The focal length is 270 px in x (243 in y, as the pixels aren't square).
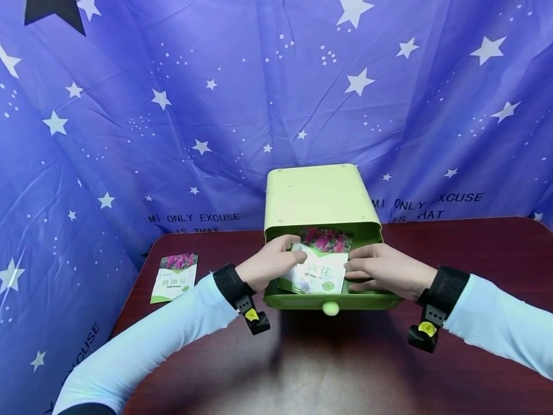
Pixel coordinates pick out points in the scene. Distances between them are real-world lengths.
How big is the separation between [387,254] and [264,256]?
0.164m

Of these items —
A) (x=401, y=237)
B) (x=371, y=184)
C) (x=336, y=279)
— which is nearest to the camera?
(x=336, y=279)

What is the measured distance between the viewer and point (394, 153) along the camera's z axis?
649 millimetres

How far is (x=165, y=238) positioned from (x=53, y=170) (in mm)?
403

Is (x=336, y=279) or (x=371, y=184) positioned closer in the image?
(x=336, y=279)

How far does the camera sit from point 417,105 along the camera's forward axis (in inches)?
21.65

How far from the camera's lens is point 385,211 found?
75.0 centimetres

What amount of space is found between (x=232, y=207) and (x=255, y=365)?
405mm

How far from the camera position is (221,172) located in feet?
2.129

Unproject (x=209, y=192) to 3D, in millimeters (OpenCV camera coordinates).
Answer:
(-177, -43, 703)

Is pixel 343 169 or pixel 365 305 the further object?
pixel 343 169

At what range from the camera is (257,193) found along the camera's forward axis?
68.7cm

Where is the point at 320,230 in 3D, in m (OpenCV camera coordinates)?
(0.083, 0.049, 0.531)

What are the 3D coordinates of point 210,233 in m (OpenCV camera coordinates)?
(-0.200, 0.089, 0.806)

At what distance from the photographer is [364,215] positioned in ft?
1.575

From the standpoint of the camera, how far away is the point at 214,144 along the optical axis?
594 mm

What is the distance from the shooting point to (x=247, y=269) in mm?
353

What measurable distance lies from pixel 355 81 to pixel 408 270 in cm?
38.0

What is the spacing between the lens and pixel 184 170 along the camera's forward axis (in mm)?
664

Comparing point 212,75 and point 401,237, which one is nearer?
point 212,75

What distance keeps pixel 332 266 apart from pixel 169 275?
42.3 centimetres

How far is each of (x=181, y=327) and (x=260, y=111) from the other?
451mm

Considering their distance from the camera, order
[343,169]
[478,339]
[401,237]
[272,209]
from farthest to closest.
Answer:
[401,237]
[343,169]
[272,209]
[478,339]
